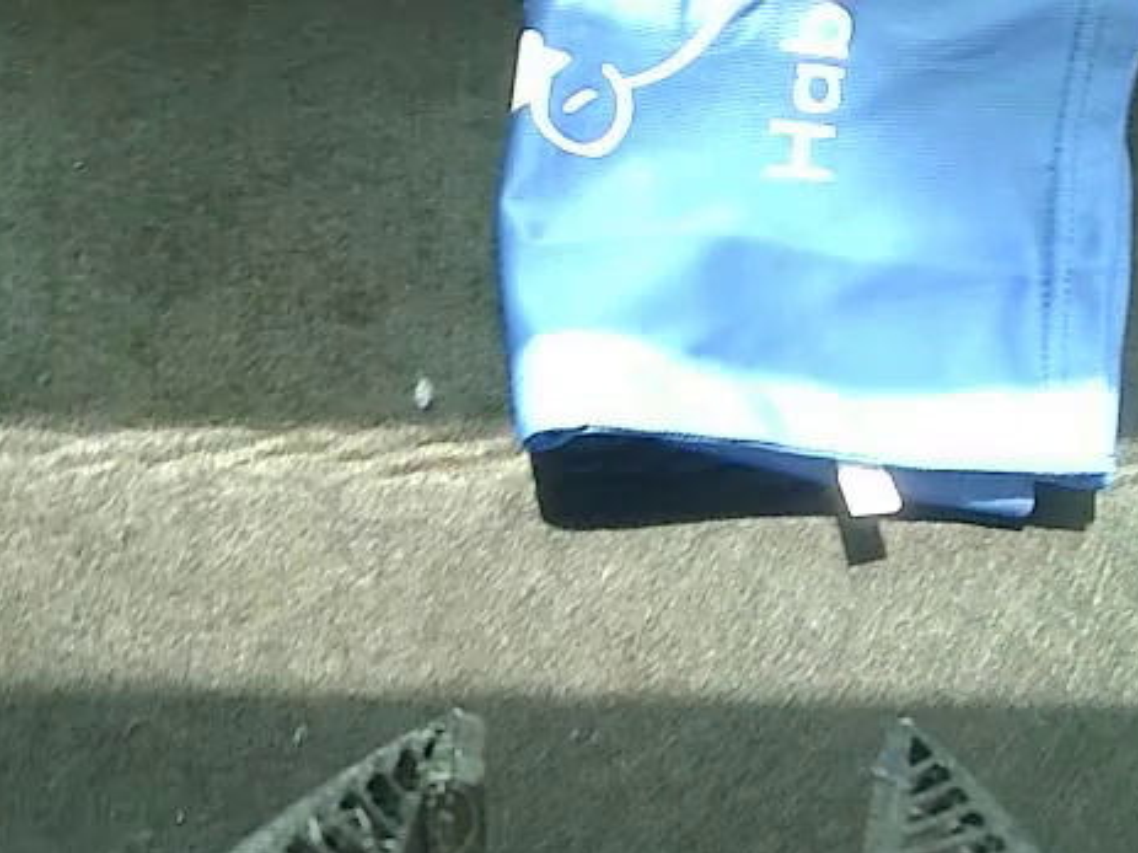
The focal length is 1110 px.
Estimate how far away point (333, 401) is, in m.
0.32
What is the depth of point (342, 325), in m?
0.32
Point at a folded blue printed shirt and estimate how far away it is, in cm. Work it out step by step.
Location: (819, 244)
Opposite edges: (497, 264), (1129, 264)
Apparent size = 1129 - 497 = 632 px
Real size: about 18.7 cm
Distance from the camera = focal length * real size / apparent size = 1110 * 18.7 / 632 = 32.8 cm
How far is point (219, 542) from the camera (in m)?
0.31
